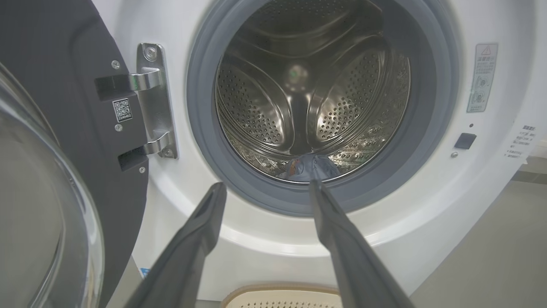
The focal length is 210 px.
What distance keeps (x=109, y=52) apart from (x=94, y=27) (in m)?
0.02

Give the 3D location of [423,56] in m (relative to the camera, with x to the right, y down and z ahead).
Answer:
(0.168, -0.101, 0.231)

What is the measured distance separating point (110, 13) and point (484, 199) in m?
0.52

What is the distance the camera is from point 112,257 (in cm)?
22.2

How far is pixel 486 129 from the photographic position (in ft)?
0.85

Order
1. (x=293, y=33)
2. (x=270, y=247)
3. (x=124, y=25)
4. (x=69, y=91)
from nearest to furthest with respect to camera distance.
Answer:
1. (x=69, y=91)
2. (x=124, y=25)
3. (x=270, y=247)
4. (x=293, y=33)

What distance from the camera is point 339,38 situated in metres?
0.50

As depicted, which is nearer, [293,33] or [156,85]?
[156,85]

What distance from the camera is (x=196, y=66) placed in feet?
0.73

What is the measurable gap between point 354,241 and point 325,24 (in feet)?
1.69

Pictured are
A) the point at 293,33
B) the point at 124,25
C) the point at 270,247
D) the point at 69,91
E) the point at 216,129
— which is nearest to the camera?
the point at 69,91

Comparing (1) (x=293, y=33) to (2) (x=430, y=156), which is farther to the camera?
(1) (x=293, y=33)

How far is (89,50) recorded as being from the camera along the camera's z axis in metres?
0.16

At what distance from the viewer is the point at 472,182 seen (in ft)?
0.94

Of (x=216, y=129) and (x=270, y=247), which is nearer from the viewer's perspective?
(x=216, y=129)

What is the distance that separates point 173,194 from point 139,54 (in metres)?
0.19

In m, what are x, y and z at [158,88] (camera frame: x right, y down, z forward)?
(-0.125, -0.065, 0.230)

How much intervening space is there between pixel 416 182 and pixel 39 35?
1.384 feet

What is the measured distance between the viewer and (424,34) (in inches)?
8.27

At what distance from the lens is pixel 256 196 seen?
0.32 metres

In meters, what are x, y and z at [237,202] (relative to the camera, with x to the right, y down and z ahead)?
(-0.054, 0.084, 0.328)

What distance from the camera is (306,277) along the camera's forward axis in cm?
39.8

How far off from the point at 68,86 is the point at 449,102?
0.37m
